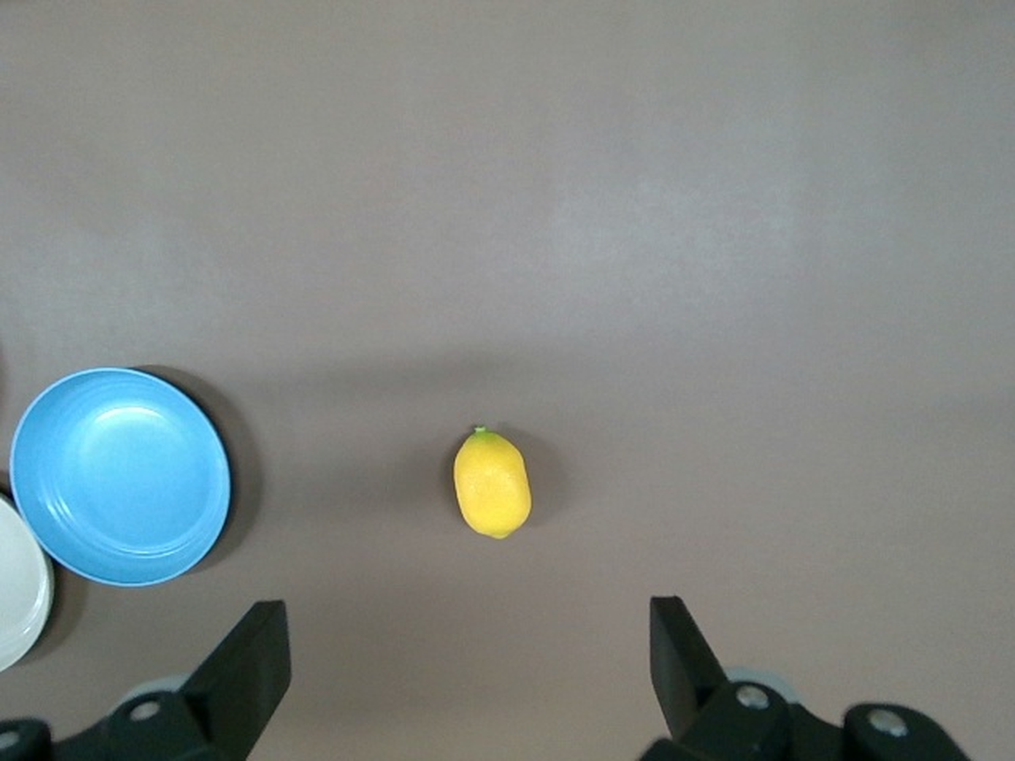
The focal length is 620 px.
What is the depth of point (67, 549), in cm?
55.5
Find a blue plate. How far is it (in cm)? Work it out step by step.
Pixel: (118, 458)
Edge pixels: (40, 395), (201, 557)
Apparent size = √((201 − 40)² + (557 − 395)²) = 228 px
Real size ≈ 19.8 cm
Distance = focal length × real size ÷ apparent size = 620 × 19.8 ÷ 228 = 53.8 cm
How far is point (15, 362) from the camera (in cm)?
55.3
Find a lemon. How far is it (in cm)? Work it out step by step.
Pixel: (492, 482)
Edge pixels: (481, 427), (501, 538)
Apparent size = √((501 − 481)² + (538 − 427)²) = 113 px
Real size ≈ 9.2 cm
Distance = focal length × real size ÷ apparent size = 620 × 9.2 ÷ 113 = 50.5 cm
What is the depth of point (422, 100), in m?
0.504
